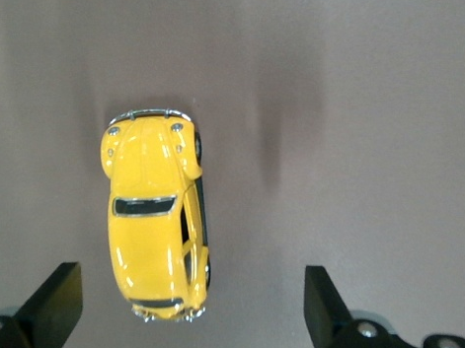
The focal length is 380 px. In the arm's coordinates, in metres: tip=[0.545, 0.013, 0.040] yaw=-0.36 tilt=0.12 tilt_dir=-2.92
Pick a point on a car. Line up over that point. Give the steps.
Car: at (152, 216)
Spot straight below the gripper: (201, 256)
Error right in the image ≈ -0.018 m
Error up in the image ≈ 0.025 m
Image right, in the arm's axes = (cos(yaw), sin(yaw)) = (cos(-0.36), sin(-0.36)) = (0.936, -0.352)
Image up, in the arm's axes = (-sin(yaw), cos(yaw)) = (0.352, 0.936)
Move = error right × image right + error up × image up = -0.018 × (0.936, -0.352) + 0.025 × (0.352, 0.936) = (-0.008, 0.030) m
New position = tip + move = (0.545, 0.013) + (-0.008, 0.030) = (0.537, 0.043) m
Distance to move = √((-0.008)² + 0.030²) = 0.031 m
Lined up before moving (within 0.02 m)? 0.031 ≥ 0.02, so no
